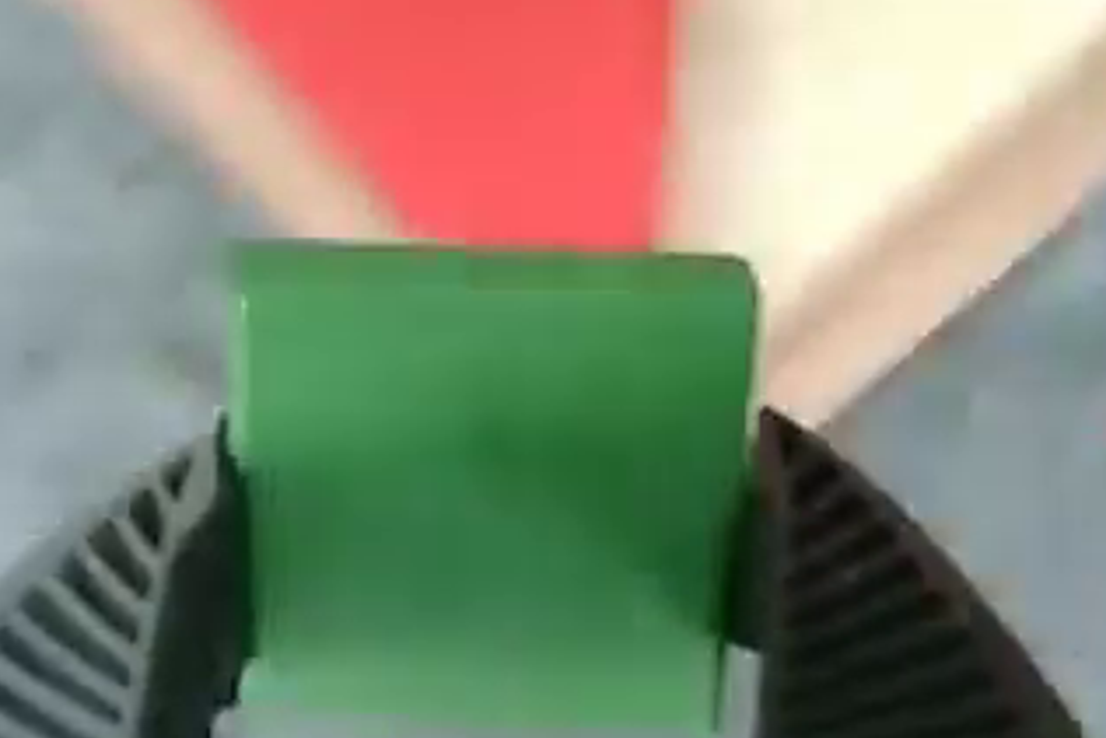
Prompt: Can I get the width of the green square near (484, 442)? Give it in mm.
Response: Approx. 37 mm.

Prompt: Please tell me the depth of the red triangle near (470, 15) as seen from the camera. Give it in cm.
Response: Approx. 17.5 cm.

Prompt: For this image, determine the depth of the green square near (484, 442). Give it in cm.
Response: Approx. 11.7 cm.

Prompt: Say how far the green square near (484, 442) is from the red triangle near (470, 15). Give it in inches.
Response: Approx. 2.8 in.

